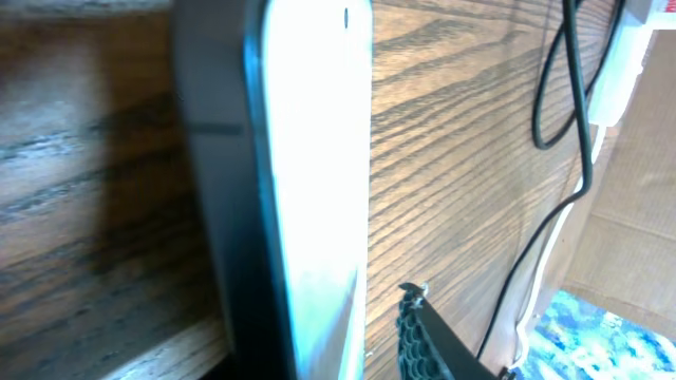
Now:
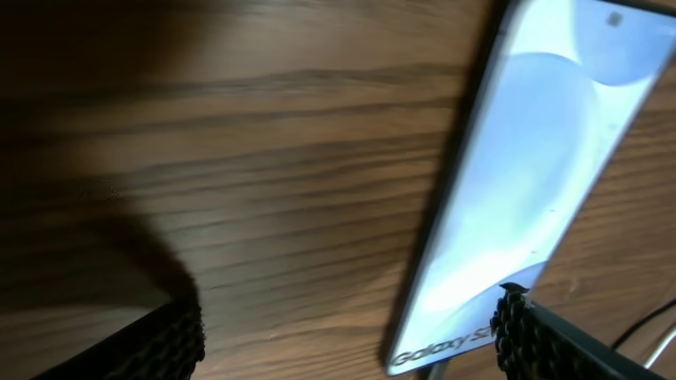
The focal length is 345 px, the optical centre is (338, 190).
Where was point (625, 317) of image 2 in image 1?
[495, 277]
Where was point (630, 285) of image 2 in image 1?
[484, 254]
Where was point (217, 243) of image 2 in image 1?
out of view
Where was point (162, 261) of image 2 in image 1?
out of view
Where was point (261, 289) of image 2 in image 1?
out of view
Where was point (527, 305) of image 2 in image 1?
on the gripper
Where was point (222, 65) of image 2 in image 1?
out of view
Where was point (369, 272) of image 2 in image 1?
out of view
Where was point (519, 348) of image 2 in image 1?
on the gripper
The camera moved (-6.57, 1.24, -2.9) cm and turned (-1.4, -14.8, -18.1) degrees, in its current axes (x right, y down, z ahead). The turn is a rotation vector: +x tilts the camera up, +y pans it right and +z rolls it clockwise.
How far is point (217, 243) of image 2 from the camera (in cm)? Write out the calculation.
Same point in image 1: out of view, so can't triangulate
Depth by eye ≈ 8.8 cm
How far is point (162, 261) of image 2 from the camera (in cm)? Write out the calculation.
Same point in image 1: out of view, so can't triangulate
Depth by eye ≈ 8.4 cm
